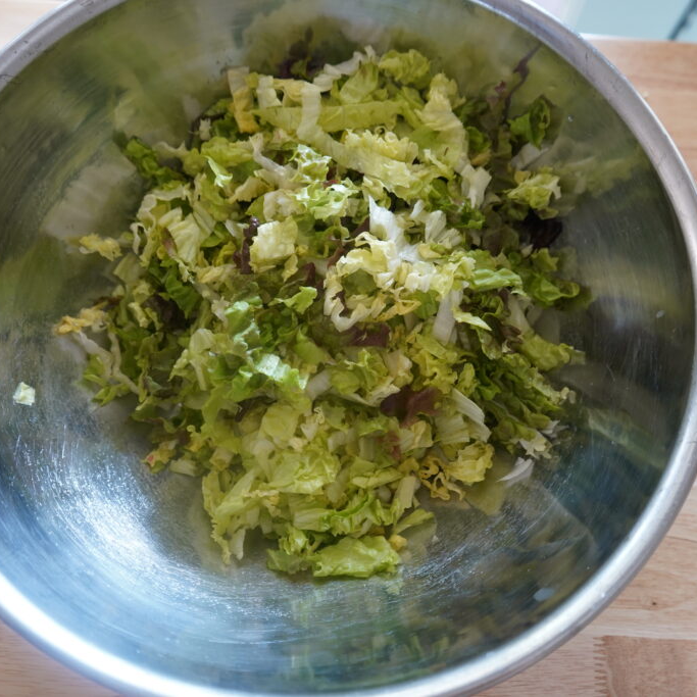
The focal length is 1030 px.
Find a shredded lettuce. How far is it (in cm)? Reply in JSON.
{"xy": [335, 304], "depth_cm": 37.9}
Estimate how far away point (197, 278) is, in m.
0.397
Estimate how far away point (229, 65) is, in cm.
41.2
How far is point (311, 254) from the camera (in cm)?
38.7
